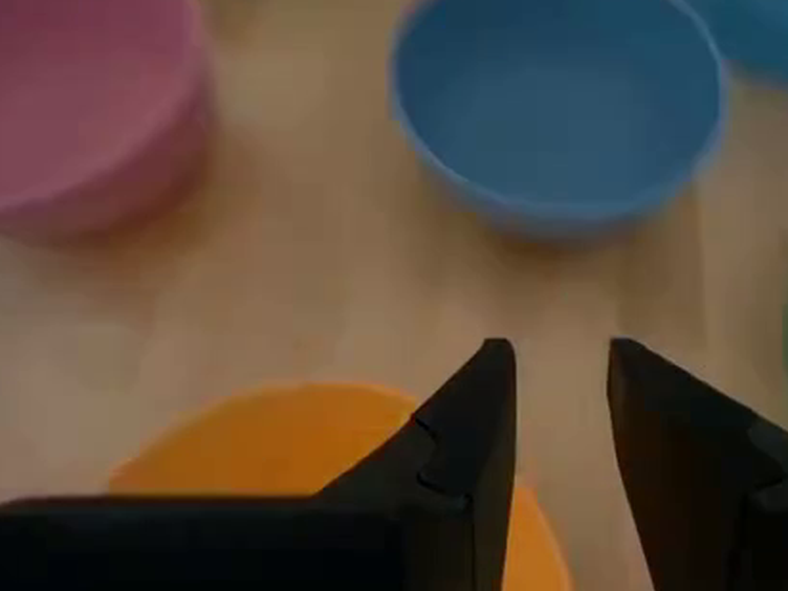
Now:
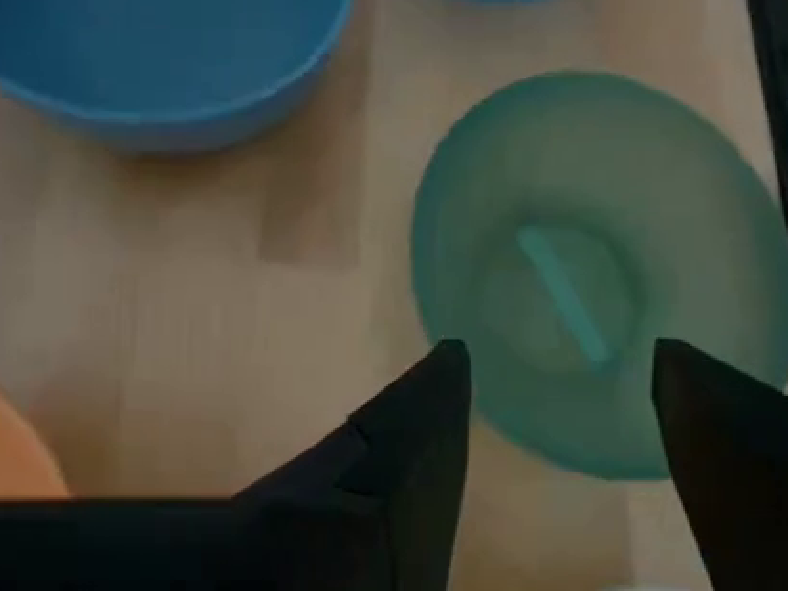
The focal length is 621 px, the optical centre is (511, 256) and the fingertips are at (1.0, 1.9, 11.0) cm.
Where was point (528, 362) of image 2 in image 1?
out of view
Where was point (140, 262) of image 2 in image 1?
[524, 346]
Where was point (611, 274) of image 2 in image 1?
out of view
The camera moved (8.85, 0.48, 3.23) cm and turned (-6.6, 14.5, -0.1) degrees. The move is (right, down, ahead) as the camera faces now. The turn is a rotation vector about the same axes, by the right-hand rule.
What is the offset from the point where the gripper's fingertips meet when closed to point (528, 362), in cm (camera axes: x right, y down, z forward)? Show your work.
In image 1: out of view, so can't triangulate
Depth ≈ 29.4 cm
Right of the camera = (x - centre x) · depth / focal length = (528 - 511) · 29.4 / 621 = 0.8 cm
Down from the camera = (y - centre y) · depth / focal length = (362 - 256) · 29.4 / 621 = 5.0 cm
Offset = (right, down, depth) - fingertips = (0.8, 5.0, 29.4) - (1.0, 1.9, 11.0) = (-0.2, 3.1, 18.4) cm
Between the fingers? no
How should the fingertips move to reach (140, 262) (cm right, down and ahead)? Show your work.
In image 1: (524, 346)
Lens distortion: small
Corrected for the turn = (524, 346) rotated by (6.6, -14.5, 0.1) degrees = (365, 275)
Disparity in x = 365 - 140 = 225 px
Pixels from centre = 365 - 511 = -146 px
Depth = (focal length · move right - pixels from centre · move ahead) / disparity = (621 · 8.85 - (-146) · 3.23) / 225 = (5495.85 - (-471.58)) / 225 = 5967.43 / 225 = 26.5 cm
Right of the camera ≈ -16.0 cm
Down from the camera ≈ 0.3 cm
Offset = (right, down, depth) - fingertips = (-16.0, 0.3, 26.5) - (1.0, 1.9, 11.0) = (-17.0, -1.6, 15.5) cm
Between the fingers? no
